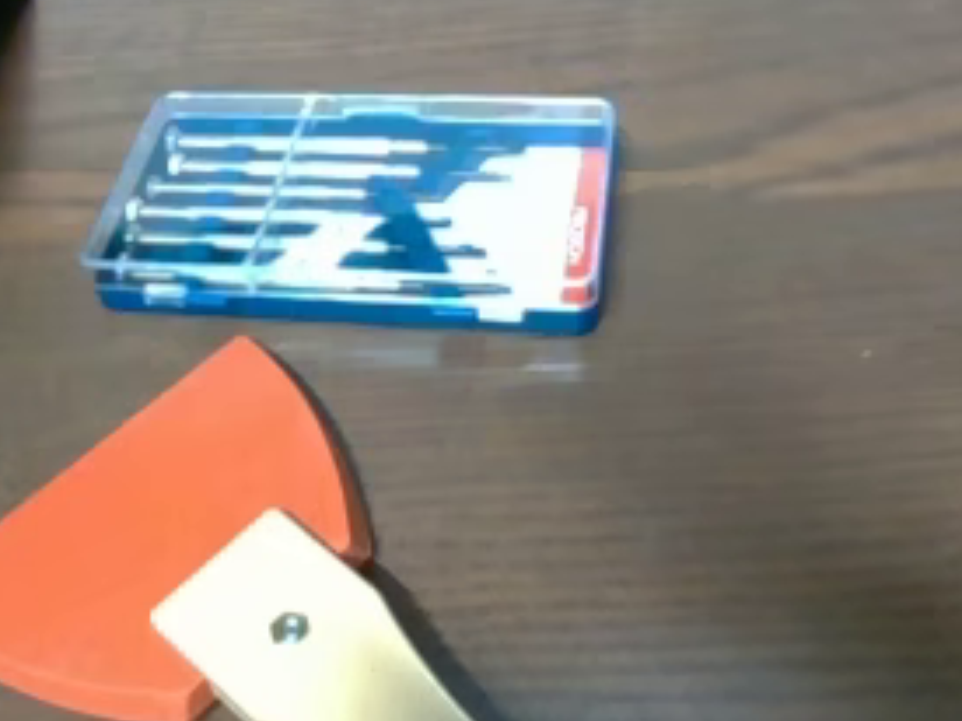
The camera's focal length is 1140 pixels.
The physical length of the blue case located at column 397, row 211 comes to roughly 0.131 m.
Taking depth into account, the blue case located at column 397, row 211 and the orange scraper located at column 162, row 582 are 0.116 m apart.
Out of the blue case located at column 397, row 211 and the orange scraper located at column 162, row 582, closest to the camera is the orange scraper.
